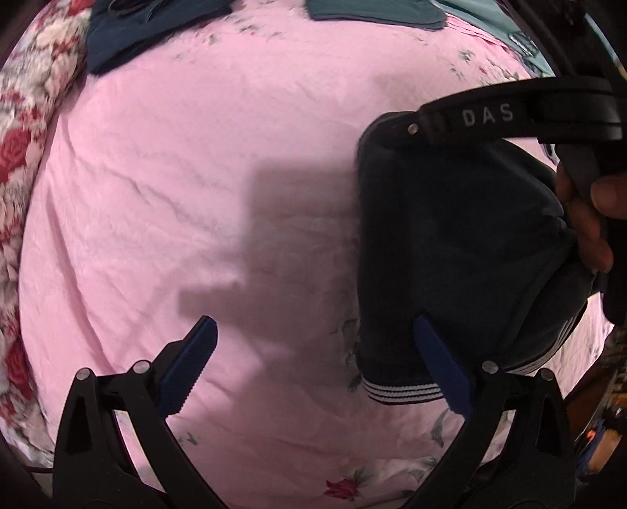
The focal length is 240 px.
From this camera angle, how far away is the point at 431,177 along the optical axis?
0.123m

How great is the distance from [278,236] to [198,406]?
13.7 centimetres

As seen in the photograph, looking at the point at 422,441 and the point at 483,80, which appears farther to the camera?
the point at 483,80

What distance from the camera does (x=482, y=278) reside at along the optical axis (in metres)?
0.106

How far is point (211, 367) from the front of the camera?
13.9 cm

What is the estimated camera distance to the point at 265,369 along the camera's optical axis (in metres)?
0.144

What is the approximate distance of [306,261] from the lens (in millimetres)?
163

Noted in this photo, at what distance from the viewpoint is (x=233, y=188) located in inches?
6.57

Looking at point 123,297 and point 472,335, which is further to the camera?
point 123,297

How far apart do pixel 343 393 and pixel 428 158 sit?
162mm

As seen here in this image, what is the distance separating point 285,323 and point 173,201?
4.84 inches

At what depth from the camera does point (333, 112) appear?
0.629 feet

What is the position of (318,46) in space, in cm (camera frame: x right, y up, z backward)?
(0.6, 23.9, -20.8)

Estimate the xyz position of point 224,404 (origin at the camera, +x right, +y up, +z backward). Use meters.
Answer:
(-0.061, -0.106, -0.133)

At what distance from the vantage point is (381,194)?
132 mm

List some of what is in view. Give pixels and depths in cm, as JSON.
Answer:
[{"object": "pink floral bedsheet", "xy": [196, 176], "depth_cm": 16.4}]

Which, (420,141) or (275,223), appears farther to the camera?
(275,223)

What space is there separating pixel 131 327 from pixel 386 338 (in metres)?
0.174
